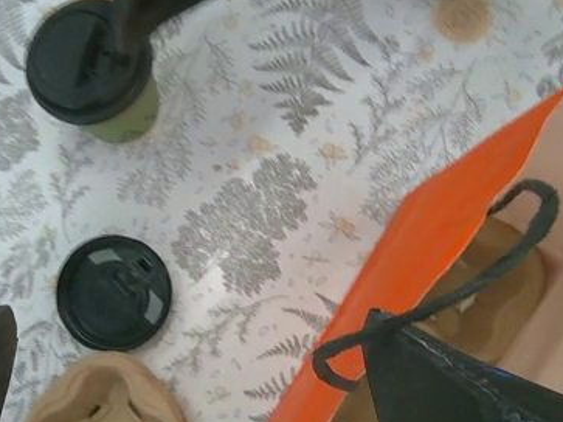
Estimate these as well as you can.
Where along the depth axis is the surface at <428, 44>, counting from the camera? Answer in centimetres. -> 52.5cm.
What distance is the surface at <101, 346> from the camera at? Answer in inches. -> 18.1in.
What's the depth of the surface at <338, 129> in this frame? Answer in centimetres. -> 51.2cm.
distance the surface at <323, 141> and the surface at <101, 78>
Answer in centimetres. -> 19.2cm.
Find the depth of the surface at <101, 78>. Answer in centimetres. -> 39.9cm.
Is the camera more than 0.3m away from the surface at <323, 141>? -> Yes.
